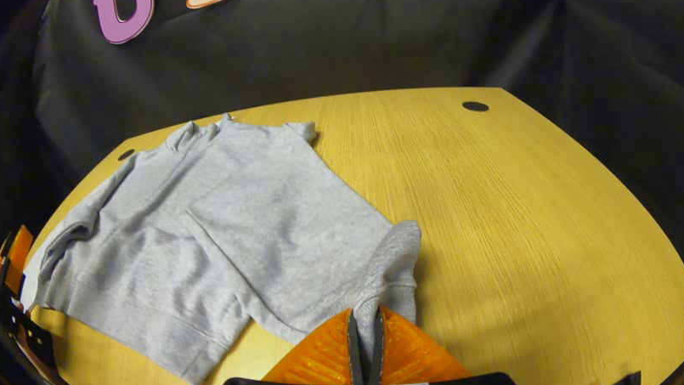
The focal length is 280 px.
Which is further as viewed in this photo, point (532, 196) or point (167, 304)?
point (532, 196)

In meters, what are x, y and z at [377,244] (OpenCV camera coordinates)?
(0.032, 0.053, 0.241)

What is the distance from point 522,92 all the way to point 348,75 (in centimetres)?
48.1

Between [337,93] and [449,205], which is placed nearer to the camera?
[449,205]

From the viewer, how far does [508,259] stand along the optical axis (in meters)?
0.204

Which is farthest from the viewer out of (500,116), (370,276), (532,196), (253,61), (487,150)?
(253,61)

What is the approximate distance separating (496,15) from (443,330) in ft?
2.365

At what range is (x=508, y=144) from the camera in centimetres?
35.5

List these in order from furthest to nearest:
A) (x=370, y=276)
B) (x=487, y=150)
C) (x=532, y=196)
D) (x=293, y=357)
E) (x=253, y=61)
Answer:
1. (x=253, y=61)
2. (x=487, y=150)
3. (x=532, y=196)
4. (x=370, y=276)
5. (x=293, y=357)

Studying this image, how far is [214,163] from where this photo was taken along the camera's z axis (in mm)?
409

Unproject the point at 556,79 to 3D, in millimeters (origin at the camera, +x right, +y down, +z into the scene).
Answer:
(603, -373, 534)

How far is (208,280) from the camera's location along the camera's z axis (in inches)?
8.90

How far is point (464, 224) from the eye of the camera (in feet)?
0.810

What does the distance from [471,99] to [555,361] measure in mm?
566

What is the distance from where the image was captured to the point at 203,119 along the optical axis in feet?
2.170

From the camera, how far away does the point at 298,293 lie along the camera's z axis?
0.213m

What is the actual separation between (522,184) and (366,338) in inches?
11.06

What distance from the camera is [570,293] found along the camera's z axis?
15.8 cm

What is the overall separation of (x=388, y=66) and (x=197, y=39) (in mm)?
492

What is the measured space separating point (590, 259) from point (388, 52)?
59.6cm

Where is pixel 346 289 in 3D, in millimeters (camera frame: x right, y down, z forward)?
(2, 87, 204)

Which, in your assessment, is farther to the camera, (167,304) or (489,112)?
(489,112)

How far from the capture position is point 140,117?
2.145 ft
